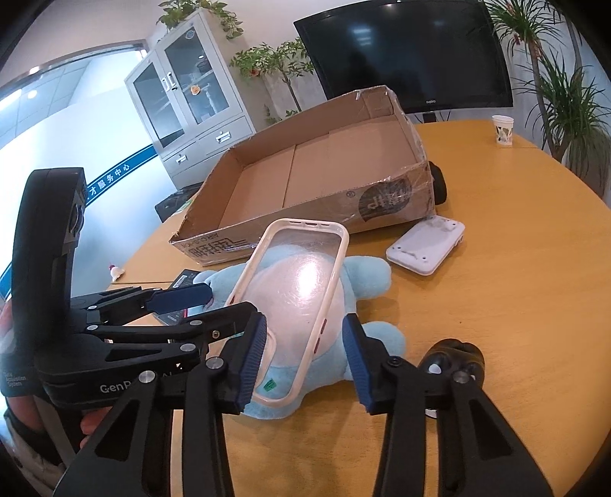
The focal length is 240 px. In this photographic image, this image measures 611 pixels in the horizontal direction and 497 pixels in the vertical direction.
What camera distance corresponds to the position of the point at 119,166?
110.1 centimetres

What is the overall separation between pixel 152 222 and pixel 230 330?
5.302 ft

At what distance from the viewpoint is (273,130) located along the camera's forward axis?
0.519 meters

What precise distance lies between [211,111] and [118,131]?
703 mm

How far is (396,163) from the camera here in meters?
0.337

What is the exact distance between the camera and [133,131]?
115.8 cm

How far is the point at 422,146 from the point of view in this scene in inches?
8.61

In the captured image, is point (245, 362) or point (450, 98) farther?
point (450, 98)

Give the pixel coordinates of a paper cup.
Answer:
[502, 130]

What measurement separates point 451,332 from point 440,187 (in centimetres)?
21.3

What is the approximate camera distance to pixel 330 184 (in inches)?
14.96

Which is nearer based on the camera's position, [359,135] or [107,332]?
[107,332]

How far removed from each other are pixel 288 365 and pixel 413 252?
0.175 metres

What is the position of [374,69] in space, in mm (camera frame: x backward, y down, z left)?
(-869, -922, -363)

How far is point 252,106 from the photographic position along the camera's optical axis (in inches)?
43.72

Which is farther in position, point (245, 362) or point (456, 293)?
point (456, 293)

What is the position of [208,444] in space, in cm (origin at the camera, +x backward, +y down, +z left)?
(-4.2, 5.0, 2.4)

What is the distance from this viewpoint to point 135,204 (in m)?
1.251

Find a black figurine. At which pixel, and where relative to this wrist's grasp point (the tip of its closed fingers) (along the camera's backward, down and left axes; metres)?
[455,356], offset (0.011, 0.031, -0.099)

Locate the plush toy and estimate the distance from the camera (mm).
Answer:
[367,275], 193 mm
